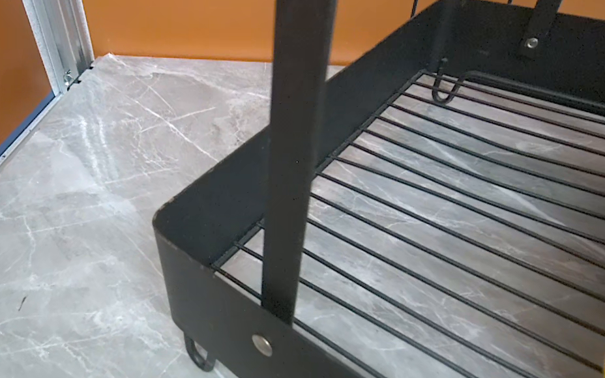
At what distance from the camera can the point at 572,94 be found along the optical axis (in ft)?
1.181

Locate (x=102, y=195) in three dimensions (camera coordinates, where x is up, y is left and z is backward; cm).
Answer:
(-0.4, 13.2, -27.0)

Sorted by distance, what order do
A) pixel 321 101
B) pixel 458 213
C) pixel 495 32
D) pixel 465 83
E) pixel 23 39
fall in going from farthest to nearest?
pixel 23 39 > pixel 465 83 > pixel 495 32 > pixel 458 213 > pixel 321 101

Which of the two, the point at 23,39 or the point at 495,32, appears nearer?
the point at 495,32

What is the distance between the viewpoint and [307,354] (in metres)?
0.126

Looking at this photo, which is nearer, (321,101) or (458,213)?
(321,101)

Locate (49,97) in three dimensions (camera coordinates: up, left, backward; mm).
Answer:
(94, 275, -447)

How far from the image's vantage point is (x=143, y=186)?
28.0cm

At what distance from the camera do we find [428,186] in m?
0.293

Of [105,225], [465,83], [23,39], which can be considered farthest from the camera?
[23,39]

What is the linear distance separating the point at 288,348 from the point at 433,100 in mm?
273

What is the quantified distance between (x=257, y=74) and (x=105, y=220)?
0.204 metres

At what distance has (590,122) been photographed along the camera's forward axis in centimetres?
35.2

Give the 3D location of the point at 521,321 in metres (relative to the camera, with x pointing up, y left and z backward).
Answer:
(-0.059, -0.099, -0.222)

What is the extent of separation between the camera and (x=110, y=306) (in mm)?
207

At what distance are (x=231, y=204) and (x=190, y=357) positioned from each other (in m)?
0.069

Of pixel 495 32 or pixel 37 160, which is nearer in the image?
pixel 37 160

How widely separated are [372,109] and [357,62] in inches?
2.07

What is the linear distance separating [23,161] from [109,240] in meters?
0.113

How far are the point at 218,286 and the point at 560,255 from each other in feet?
0.645

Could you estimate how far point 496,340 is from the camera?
0.213 metres

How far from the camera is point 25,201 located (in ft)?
0.853

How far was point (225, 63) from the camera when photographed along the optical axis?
41.9 cm
